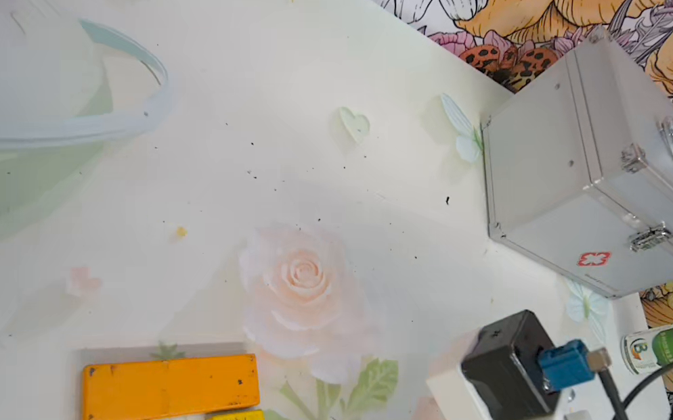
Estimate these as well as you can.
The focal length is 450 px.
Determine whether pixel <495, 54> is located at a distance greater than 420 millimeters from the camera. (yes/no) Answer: Yes
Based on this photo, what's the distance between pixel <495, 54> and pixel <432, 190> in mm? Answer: Approx. 256 millimeters
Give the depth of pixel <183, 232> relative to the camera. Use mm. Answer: Approx. 303 millimeters
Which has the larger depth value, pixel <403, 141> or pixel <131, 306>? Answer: Pixel <403, 141>
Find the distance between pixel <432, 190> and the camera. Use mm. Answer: Approx. 461 millimeters
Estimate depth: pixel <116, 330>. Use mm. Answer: Approx. 258 millimeters
